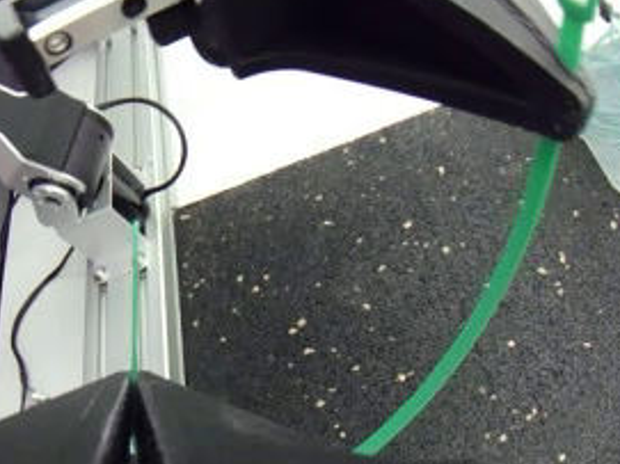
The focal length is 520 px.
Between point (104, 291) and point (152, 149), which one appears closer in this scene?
point (104, 291)

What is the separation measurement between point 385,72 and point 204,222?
0.359 m

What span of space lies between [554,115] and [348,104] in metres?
0.400

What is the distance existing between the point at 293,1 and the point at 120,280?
1.151ft

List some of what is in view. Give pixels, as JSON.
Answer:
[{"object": "tie", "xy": [504, 284]}]

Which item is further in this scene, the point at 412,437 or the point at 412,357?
the point at 412,357

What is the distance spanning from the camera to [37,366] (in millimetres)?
433

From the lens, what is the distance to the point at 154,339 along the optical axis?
374 millimetres

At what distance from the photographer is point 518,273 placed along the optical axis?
340mm

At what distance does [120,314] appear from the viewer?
39.6 cm

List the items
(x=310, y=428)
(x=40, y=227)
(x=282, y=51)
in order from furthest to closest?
(x=40, y=227), (x=310, y=428), (x=282, y=51)

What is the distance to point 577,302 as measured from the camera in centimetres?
31.7

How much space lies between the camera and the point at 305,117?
479mm

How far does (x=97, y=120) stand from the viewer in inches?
14.42

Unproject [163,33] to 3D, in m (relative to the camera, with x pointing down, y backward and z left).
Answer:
(-0.055, -0.131, 0.037)

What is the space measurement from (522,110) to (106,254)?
1.286ft

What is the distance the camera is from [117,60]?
0.593 metres

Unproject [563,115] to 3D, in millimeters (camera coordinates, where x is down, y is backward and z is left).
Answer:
(-19, -80, -45)
